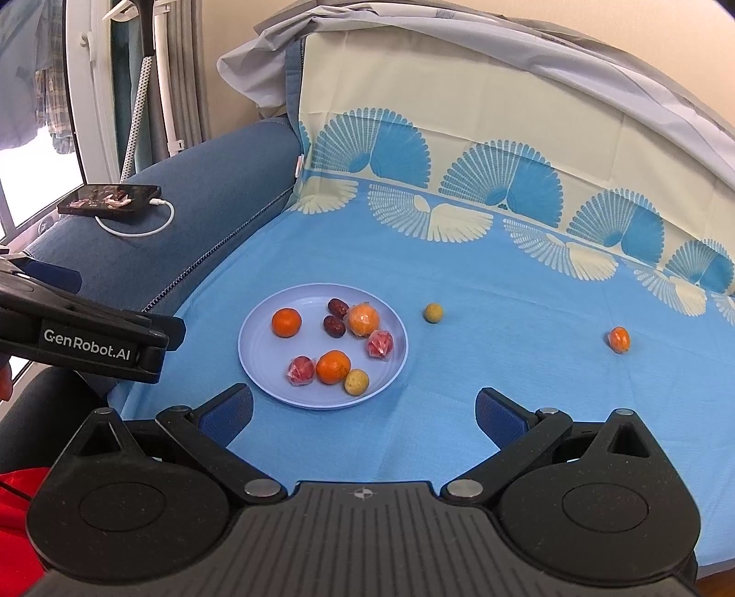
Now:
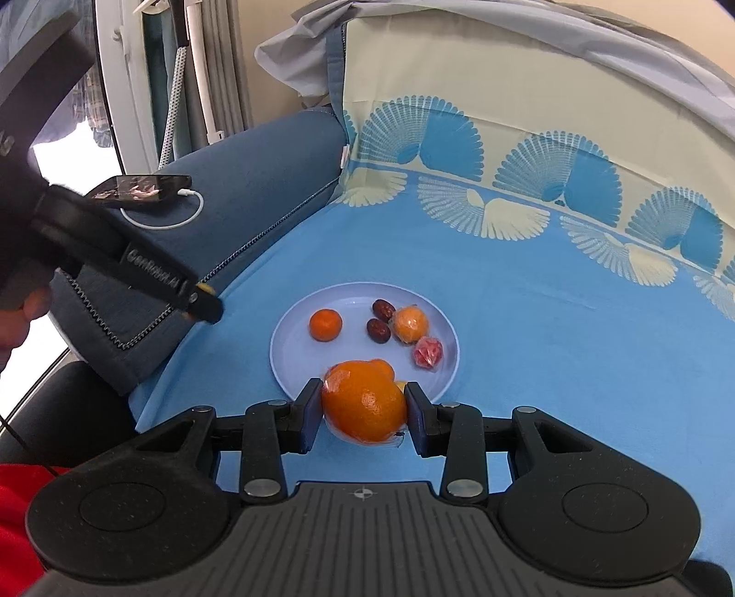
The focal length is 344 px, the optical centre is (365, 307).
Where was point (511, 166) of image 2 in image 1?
[456, 174]
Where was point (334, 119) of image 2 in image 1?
[289, 129]
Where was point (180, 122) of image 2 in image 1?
[142, 131]
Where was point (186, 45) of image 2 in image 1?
[152, 54]
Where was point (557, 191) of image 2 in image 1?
[500, 196]
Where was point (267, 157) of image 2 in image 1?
[228, 167]
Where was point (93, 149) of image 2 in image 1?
[53, 155]
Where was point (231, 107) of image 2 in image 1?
[190, 116]
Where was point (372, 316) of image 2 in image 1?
[328, 313]
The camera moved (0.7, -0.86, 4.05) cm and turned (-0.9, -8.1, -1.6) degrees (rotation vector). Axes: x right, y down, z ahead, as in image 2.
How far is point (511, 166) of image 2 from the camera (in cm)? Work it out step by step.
Match in image 1: (456, 174)
Lens distortion: too large to triangulate
Estimated depth ≈ 58.4 cm
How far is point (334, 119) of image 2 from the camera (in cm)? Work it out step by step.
Match in image 1: (289, 129)
Lens distortion: too large to triangulate
Estimated depth ≈ 65.5 cm
